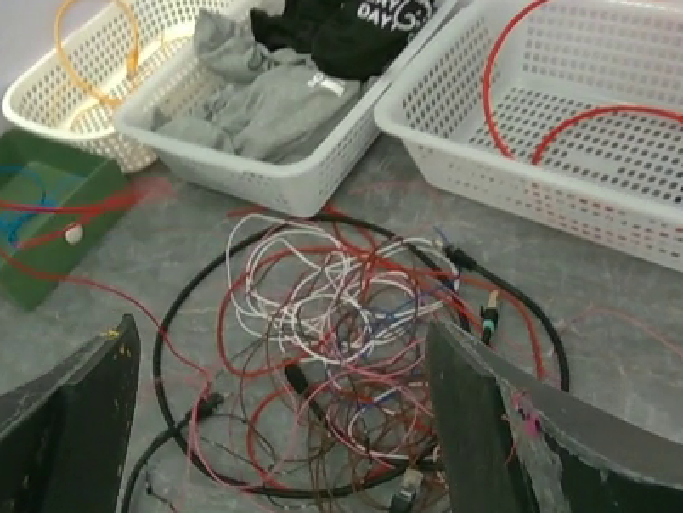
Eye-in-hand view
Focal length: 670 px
Question: Please report the distance between the lens and pixel (637, 78). Report lengths in centimeters. Roughly is fine.
Answer: 70 centimetres

Question: How far away from the viewer does pixel (357, 73) sit in centimeters? Roughly is fine.
Answer: 71 centimetres

Question: What depth does the camera see pixel (240, 41) at in centimeters? Roughly is fine.
Answer: 74 centimetres

Question: Tell me the distance from the viewpoint to pixel (196, 235). Report lengths in centimeters. Roughly is fine.
Answer: 71 centimetres

Question: For this image, is the camera closer to pixel (335, 442) or not, when compared with pixel (72, 90)?
Answer: yes

